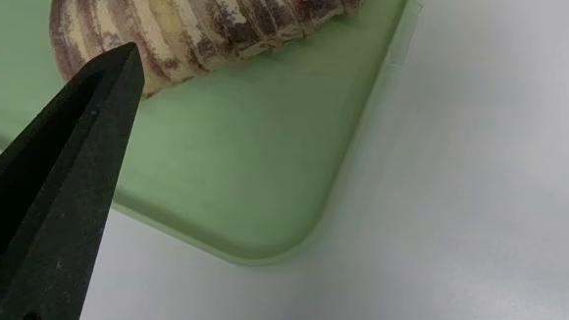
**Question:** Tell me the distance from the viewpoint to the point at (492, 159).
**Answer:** ~278 mm

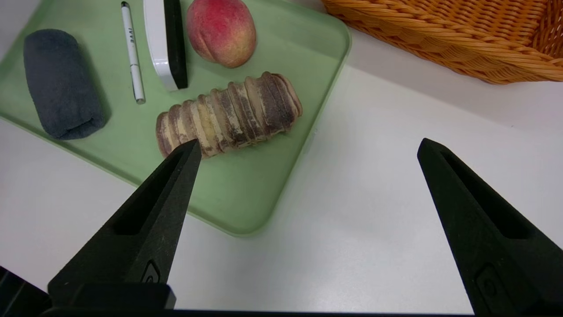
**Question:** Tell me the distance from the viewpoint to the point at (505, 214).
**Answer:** ~80 mm

